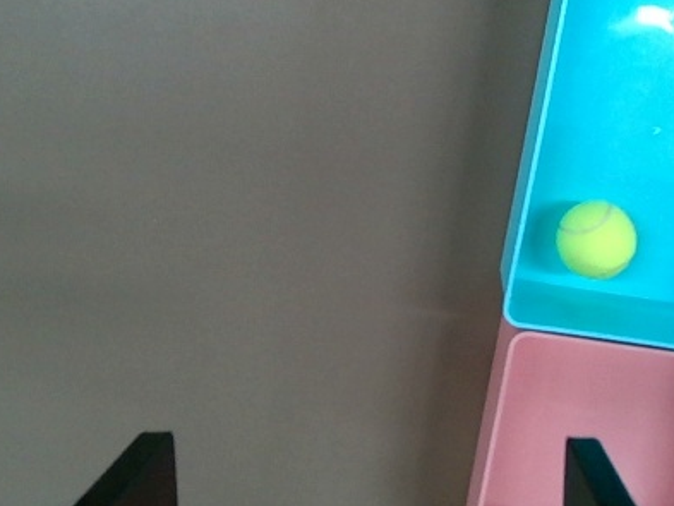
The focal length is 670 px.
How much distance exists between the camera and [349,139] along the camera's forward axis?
579mm

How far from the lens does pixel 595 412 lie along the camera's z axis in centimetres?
61.6

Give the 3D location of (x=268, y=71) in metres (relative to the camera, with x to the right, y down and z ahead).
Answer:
(-0.058, -0.157, 0.572)

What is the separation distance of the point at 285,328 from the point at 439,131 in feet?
0.76

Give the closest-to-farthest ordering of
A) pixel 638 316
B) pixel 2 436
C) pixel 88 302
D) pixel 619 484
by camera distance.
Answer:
pixel 619 484, pixel 638 316, pixel 88 302, pixel 2 436

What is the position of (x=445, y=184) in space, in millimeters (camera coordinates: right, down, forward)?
(96, -61, 579)

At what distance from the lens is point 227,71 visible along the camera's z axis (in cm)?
57.7

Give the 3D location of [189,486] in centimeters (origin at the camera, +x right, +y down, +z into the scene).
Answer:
(-14.1, 22.7, 68.5)

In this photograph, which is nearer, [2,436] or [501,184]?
[501,184]

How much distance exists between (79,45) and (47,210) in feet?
0.49

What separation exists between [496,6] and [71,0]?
36.0cm

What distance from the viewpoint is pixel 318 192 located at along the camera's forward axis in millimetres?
594

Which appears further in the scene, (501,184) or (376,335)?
(376,335)

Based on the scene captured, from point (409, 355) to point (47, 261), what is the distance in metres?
0.34

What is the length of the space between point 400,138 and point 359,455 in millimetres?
308

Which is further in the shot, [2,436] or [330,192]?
[2,436]

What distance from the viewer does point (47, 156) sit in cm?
61.5

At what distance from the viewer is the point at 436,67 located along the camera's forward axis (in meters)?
0.55

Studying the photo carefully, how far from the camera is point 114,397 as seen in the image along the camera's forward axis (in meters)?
0.67

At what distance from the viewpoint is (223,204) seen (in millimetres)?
607

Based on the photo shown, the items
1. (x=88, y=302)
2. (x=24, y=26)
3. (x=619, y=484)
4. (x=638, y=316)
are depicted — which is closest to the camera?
(x=619, y=484)

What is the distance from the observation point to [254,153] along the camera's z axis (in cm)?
59.2

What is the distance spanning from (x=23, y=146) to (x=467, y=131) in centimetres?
39.1
